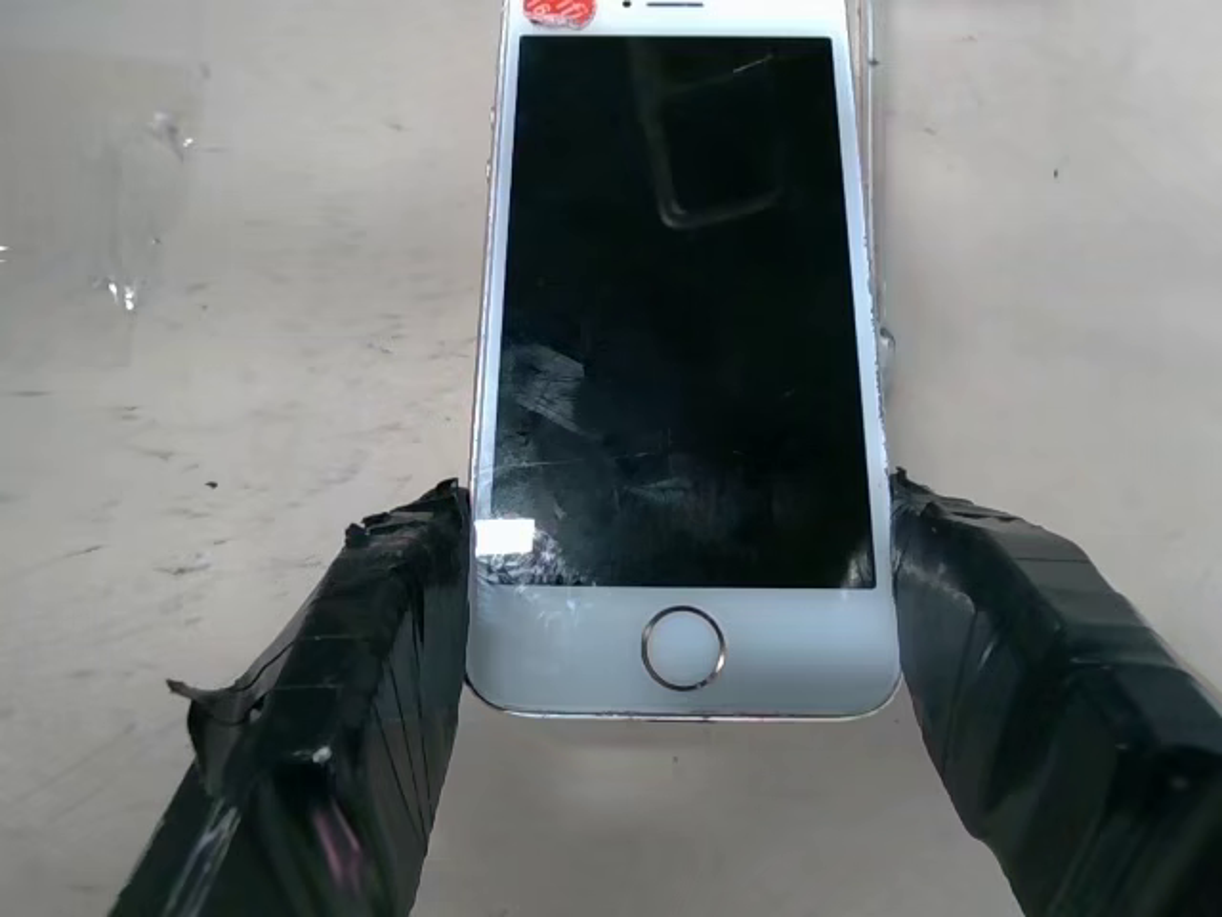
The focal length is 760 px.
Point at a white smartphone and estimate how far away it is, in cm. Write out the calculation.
Location: (680, 449)
Endpoints: (480, 359), (875, 359)
Size in the image = 875 - 480 = 395 px
Real size ~ 5.5 cm
Distance from the camera = focal length * real size / size in the image = 760 * 5.5 / 395 = 10.6 cm
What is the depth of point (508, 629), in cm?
9.5
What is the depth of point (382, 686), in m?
0.063
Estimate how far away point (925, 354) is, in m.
0.126
